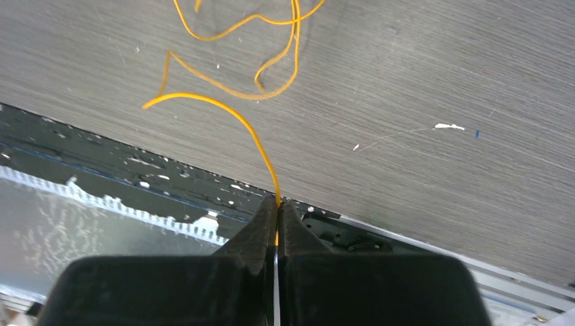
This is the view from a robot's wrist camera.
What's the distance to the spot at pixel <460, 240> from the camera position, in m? I'd estimate 0.370 m.
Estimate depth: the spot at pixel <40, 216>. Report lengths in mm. Estimated at 445 mm.
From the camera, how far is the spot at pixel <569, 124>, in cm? Roughly 26.6 cm from the viewpoint.
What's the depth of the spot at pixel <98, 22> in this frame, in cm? Maybe 26.4 cm.
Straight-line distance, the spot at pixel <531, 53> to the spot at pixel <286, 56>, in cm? The distance is about 20.1 cm.
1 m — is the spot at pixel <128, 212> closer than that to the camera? Yes.
